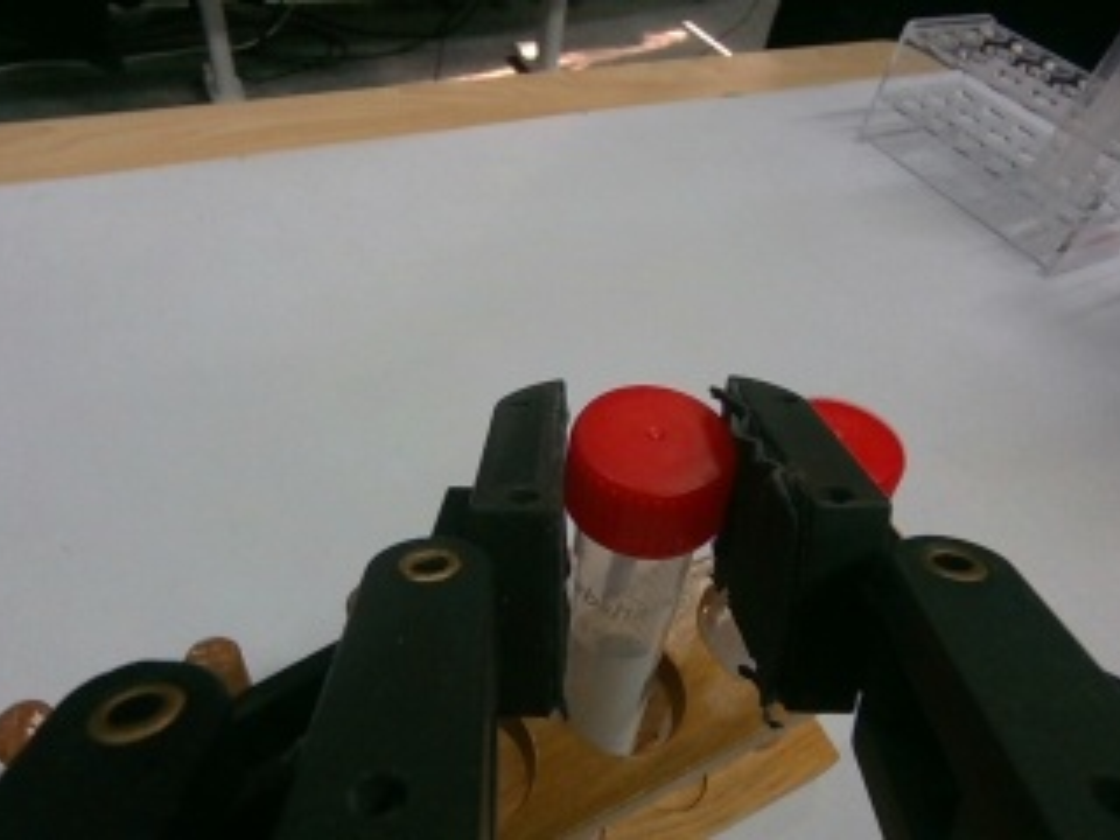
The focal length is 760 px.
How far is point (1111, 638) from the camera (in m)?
0.259
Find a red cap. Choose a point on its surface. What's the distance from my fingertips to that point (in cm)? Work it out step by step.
Where the fingertips would meet: pixel (638, 471), depth ≈ 11.4 cm
Red cap: pixel (649, 477), depth ≈ 8.1 cm
Forward = object depth - fingertip depth = 8.1 - 11.4 = -3.3 cm
Right of the fingertips ≈ -0.2 cm
Down from the fingertips ≈ -0.1 cm
Straight-line distance = √(forward² + right² + down²) = √((-3.3)² + (-0.2)² + (-0.1)²) = 3.3 cm
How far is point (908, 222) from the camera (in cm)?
43.1
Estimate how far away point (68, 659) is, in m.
0.204
